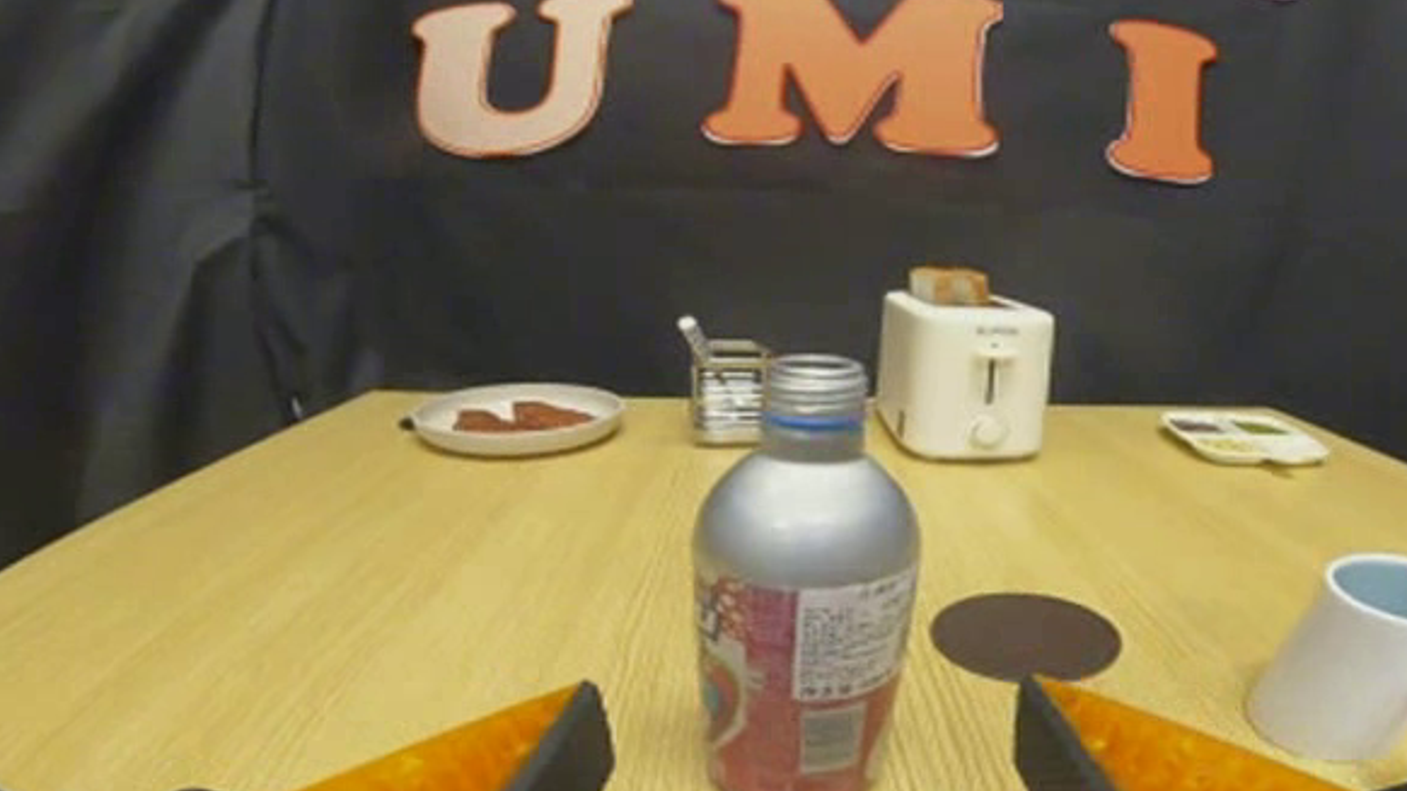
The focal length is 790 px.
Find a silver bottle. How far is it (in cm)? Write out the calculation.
Pixel: (803, 613)
Edges: (695, 585), (917, 585)
Span in pixels = 917 - 695 = 222 px
True span: about 6.1 cm
Distance from the camera = focal length * true span / span in pixels = 790 * 6.1 / 222 = 21.7 cm
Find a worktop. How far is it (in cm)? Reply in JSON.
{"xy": [310, 613], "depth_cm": 32.9}
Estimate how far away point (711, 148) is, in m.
0.81
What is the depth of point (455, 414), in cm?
70.5
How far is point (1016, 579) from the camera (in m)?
0.41
